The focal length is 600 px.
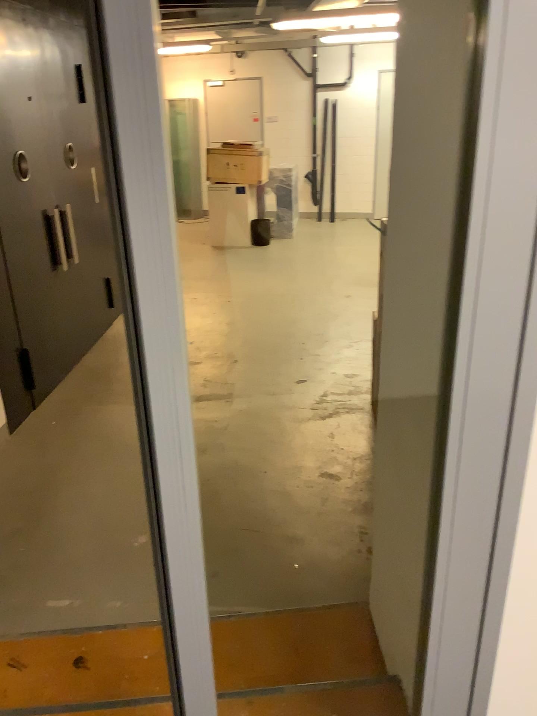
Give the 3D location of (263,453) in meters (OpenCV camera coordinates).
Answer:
(-0.03, 0.60, 3.45)

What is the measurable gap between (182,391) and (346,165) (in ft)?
7.46

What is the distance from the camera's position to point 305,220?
2.96 meters

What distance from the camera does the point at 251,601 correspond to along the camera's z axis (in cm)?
238

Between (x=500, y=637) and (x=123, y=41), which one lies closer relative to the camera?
(x=123, y=41)

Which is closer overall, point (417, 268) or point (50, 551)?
point (417, 268)

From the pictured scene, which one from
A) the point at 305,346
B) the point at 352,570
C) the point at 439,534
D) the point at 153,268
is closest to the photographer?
the point at 153,268

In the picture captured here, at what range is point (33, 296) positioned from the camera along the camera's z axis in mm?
3961

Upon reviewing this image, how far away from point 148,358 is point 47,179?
12.4 feet

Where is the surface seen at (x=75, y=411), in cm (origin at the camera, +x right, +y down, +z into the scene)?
(-128, 41, 398)

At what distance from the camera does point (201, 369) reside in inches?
77.6

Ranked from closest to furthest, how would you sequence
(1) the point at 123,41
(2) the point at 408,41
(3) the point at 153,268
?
1. (1) the point at 123,41
2. (3) the point at 153,268
3. (2) the point at 408,41

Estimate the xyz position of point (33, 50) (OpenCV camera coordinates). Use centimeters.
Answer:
(-150, -192, 381)

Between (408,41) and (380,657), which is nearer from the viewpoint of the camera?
(408,41)

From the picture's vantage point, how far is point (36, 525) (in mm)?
2877

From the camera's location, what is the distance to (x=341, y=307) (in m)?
3.16

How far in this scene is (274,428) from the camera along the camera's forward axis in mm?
3713

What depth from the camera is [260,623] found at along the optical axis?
6.91 feet

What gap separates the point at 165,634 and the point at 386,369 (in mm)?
853

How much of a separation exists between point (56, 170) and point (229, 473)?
2626 mm

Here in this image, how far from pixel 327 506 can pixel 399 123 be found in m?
2.06

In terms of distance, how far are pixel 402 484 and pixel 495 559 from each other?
0.52 metres

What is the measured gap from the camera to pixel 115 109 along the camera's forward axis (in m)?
0.73
